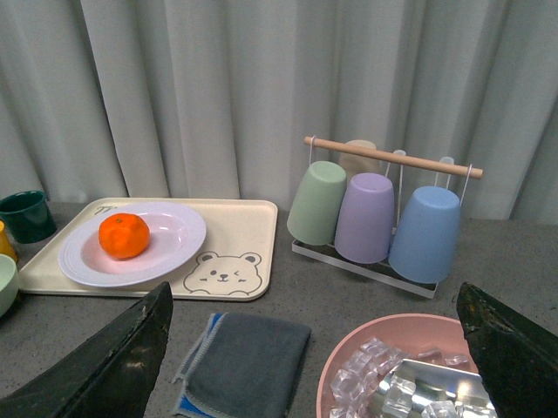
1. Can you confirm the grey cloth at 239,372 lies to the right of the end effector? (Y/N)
N
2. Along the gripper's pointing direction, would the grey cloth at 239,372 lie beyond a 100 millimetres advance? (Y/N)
Y
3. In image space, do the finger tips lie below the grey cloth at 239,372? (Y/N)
N
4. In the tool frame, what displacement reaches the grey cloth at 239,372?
left by 52 millimetres / down by 265 millimetres / forward by 160 millimetres
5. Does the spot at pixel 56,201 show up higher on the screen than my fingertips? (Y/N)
Y
